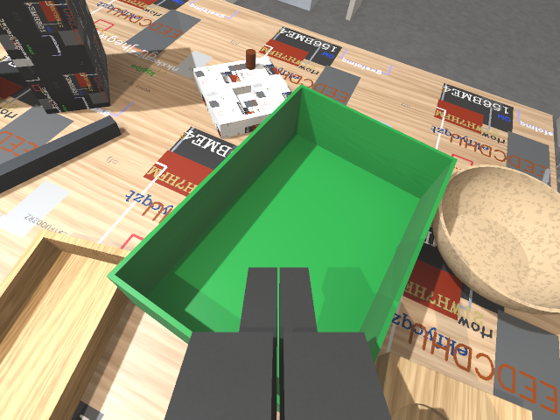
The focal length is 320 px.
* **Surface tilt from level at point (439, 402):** 0 degrees
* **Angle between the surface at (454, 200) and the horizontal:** 50 degrees
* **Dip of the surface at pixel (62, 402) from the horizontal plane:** 89 degrees
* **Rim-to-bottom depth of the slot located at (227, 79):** 8 mm
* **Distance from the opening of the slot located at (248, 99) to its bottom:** 9 mm
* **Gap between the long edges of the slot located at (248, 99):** 22 mm
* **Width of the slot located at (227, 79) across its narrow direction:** 8 mm
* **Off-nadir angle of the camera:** 33 degrees
